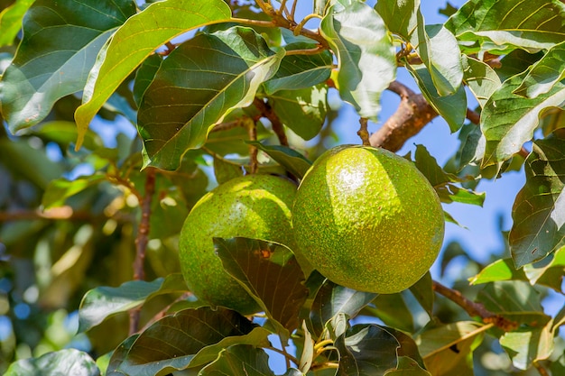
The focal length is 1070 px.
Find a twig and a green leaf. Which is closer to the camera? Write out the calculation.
Twig: pixel (142, 241), depth ≈ 100.0 cm
Green leaf: pixel (201, 90), depth ≈ 71.5 cm
Compare the depths: 71.5 < 100.0
Answer: green leaf
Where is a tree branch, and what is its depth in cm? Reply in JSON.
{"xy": [474, 307], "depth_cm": 92.2}
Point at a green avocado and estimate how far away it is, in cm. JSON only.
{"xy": [368, 219], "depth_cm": 66.3}
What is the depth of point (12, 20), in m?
0.90
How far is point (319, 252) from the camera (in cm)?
68.3
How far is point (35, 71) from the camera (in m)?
0.74
